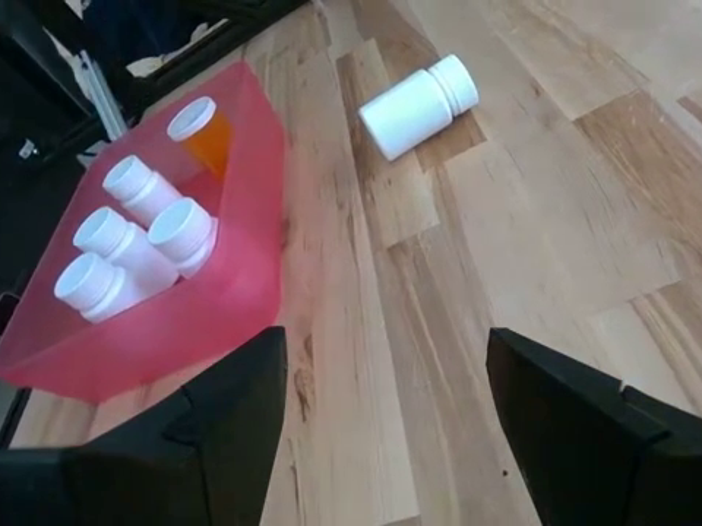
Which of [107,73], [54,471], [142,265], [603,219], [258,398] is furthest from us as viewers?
[107,73]

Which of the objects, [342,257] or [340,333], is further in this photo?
[342,257]

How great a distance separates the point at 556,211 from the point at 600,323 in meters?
0.067

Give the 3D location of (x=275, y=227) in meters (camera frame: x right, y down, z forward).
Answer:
(-0.053, -0.025, 0.333)

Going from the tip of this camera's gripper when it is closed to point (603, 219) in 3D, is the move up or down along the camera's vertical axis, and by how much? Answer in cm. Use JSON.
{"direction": "up", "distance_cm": 3.9}

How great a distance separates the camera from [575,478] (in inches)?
2.83

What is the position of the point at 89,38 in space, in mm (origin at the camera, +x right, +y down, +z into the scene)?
(-360, -310, 647)

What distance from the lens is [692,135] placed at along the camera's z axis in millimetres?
222

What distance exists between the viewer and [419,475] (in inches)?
7.55

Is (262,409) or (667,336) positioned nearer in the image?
(262,409)

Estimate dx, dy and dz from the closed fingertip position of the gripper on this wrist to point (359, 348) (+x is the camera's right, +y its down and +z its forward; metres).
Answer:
(-0.006, 0.026, 0.136)

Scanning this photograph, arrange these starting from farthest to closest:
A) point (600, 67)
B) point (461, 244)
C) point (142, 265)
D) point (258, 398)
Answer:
point (142, 265), point (600, 67), point (461, 244), point (258, 398)

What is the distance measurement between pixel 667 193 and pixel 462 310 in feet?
0.343

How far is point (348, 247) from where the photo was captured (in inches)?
11.68

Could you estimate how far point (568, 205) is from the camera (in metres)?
0.234

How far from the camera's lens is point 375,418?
21.7 centimetres

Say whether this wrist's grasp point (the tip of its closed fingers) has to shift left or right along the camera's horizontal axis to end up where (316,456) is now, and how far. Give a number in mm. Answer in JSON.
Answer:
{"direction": "left", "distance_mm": 26}

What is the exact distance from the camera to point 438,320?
23.2 centimetres

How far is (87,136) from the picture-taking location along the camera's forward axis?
757mm

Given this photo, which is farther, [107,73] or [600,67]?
[107,73]

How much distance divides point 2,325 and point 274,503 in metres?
0.309

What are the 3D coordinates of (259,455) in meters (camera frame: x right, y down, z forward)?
(-0.016, 0.034, 0.084)

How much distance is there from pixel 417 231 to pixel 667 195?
0.122 metres

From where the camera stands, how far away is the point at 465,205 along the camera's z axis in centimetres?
26.8

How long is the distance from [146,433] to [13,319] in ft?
1.063

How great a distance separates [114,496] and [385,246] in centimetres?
24.5

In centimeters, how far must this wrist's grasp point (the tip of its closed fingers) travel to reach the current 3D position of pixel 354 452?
12.3
